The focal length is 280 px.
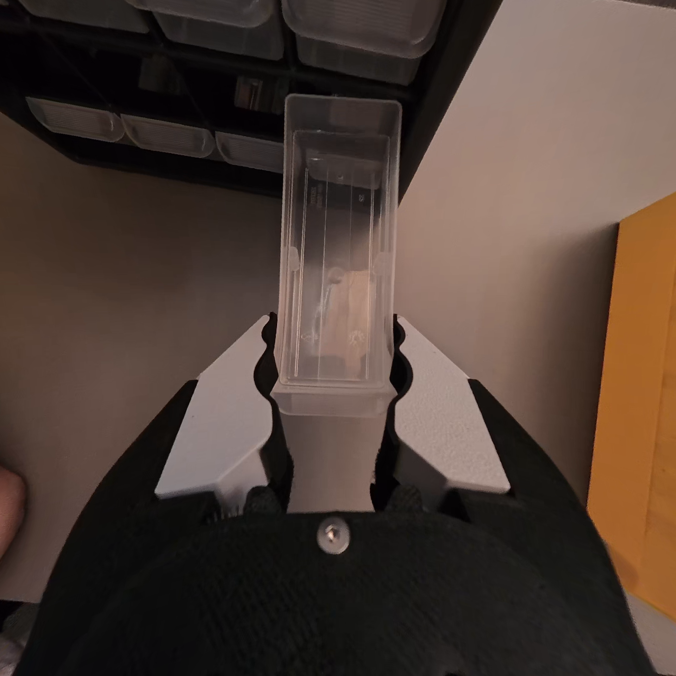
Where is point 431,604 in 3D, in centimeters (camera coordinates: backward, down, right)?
(-4.3, 4.0, 1.4)

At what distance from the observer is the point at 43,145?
237mm

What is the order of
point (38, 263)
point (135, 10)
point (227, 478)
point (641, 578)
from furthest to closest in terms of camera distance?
point (38, 263), point (641, 578), point (135, 10), point (227, 478)

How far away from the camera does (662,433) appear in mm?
190

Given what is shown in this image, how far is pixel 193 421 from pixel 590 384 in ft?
1.016

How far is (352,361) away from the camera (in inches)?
6.30

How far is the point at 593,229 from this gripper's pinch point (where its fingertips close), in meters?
0.257

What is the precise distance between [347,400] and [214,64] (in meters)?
0.169

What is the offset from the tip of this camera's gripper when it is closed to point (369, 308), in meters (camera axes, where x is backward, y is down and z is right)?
(-0.004, -0.003, 0.019)

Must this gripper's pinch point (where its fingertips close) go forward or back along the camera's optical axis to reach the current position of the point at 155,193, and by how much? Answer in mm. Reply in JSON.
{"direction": "forward", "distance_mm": 85}

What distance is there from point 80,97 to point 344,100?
0.551 ft

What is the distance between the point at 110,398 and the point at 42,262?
126 millimetres

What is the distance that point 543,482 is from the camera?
0.062m

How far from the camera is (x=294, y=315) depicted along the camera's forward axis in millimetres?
153

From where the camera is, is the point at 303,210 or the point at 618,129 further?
the point at 618,129

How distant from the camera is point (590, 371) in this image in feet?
0.808

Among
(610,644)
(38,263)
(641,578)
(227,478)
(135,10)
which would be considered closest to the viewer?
(610,644)

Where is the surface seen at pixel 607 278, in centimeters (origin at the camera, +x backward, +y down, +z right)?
(-24.8, -5.2, 23.6)

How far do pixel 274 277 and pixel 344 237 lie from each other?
0.101 meters

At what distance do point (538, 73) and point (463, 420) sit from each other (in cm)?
33.5

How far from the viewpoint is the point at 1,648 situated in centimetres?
26.7

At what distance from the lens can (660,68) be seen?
249mm

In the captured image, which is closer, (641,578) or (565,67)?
(641,578)

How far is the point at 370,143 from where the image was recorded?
149 mm

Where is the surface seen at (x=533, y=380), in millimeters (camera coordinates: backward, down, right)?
(-245, 37, 169)

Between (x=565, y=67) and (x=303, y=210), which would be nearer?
(x=303, y=210)

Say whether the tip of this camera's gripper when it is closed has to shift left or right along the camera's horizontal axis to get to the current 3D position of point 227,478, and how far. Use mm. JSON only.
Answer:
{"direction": "left", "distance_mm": 23}
